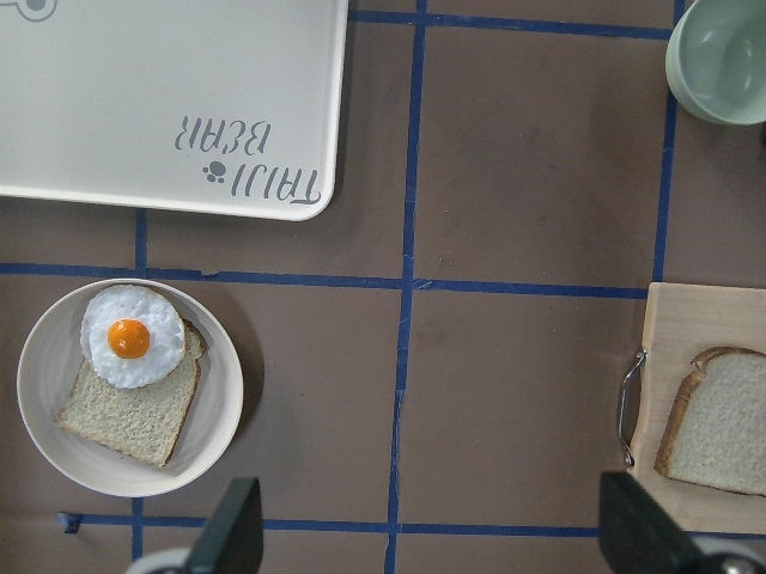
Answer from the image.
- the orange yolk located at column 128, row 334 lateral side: left
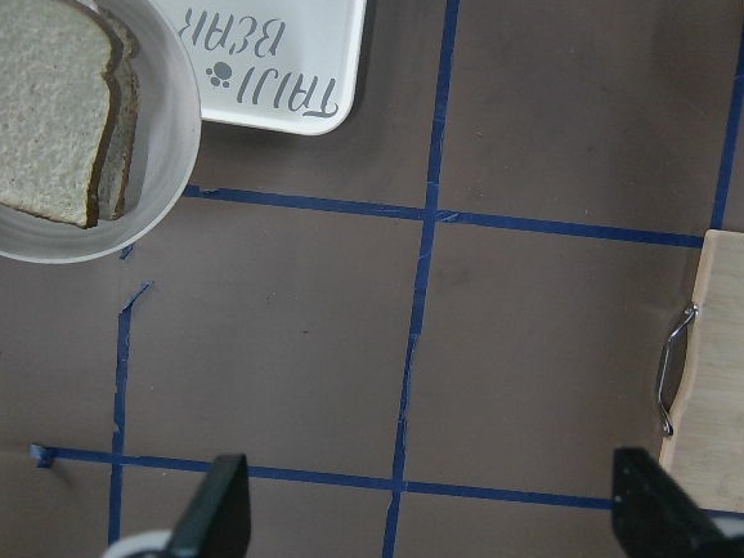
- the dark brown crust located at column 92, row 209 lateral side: left
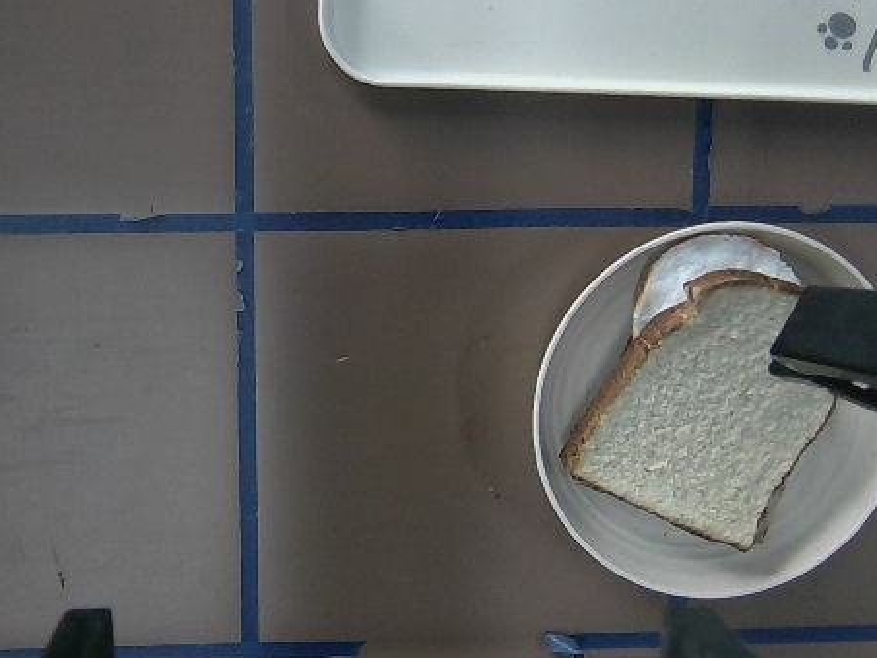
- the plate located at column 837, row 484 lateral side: right
